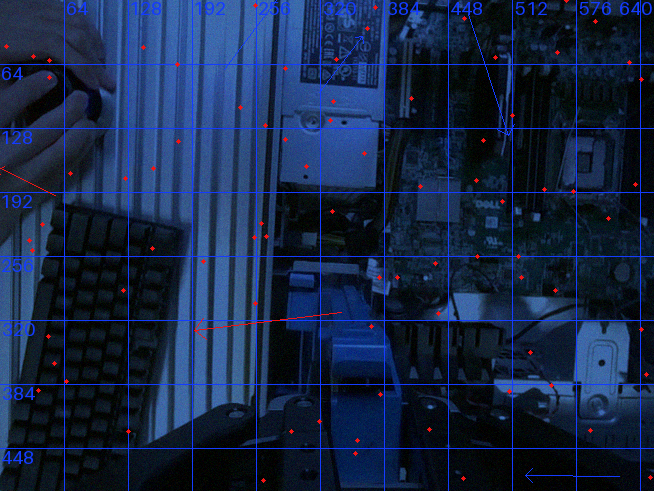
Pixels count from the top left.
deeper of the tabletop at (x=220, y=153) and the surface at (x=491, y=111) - the tabletop at (x=220, y=153)
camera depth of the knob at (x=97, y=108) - 15.5 inches
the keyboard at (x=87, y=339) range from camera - 15.5 inches
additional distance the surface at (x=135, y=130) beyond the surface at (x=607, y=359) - 3.0 inches
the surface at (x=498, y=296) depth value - 17.0 inches
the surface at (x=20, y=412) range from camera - 15.5 inches
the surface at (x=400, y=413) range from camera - 4.5 inches
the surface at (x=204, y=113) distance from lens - 16.7 inches
